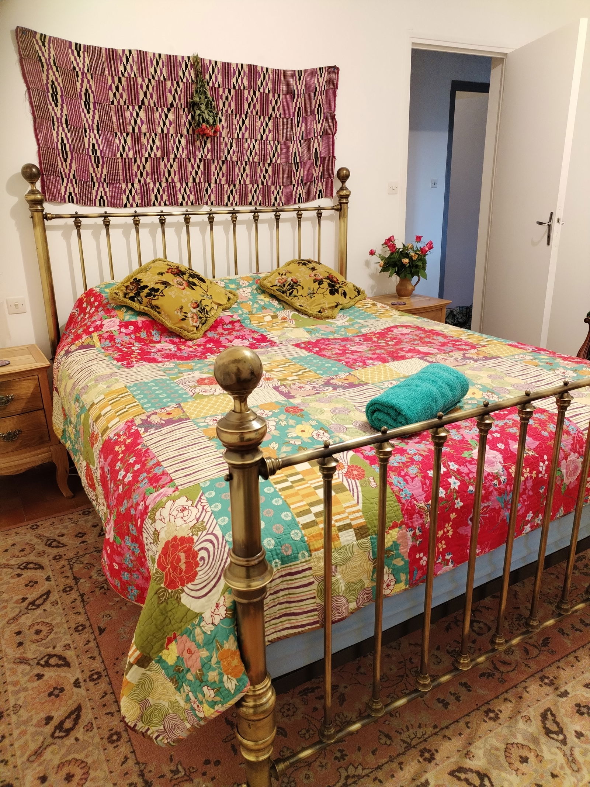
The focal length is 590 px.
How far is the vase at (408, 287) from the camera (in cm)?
379.9
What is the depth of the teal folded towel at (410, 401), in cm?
156.1
